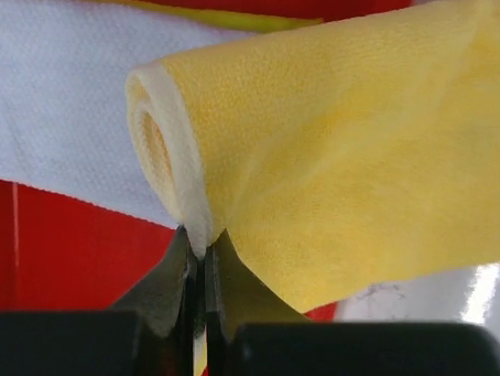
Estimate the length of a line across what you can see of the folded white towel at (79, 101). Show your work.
Physical span ≈ 12.5 cm
Endpoints: (60, 193), (100, 2)
Span in the image = √((100 − 60)² + (193 − 2)²) = 195 px
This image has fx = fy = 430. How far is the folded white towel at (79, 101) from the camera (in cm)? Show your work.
Depth = focal length × physical span ÷ span in the image = 430 × 12.5 ÷ 195 = 27.6 cm
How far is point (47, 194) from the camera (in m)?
0.363
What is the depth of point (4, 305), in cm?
40.0
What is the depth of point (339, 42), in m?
0.140
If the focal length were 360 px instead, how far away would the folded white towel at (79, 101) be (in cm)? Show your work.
Depth = focal length × physical span ÷ span in the image = 360 × 12.5 ÷ 195 = 23.1 cm
